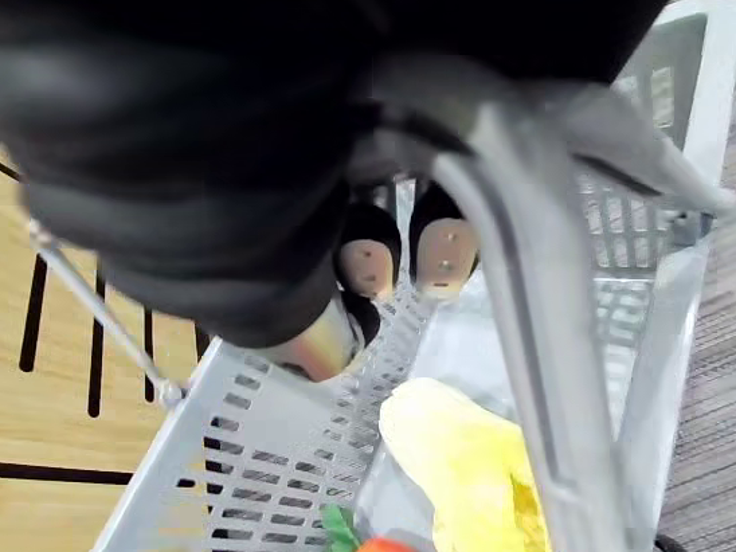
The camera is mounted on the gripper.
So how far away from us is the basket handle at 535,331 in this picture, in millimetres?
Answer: 62 millimetres
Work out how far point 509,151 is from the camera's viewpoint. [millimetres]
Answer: 57 millimetres
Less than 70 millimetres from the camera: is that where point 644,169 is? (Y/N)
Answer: N
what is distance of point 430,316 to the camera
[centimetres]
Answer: 39.6 centimetres
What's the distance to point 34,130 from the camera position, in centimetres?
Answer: 4.5 centimetres
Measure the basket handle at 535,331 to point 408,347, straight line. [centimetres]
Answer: 32.3 centimetres
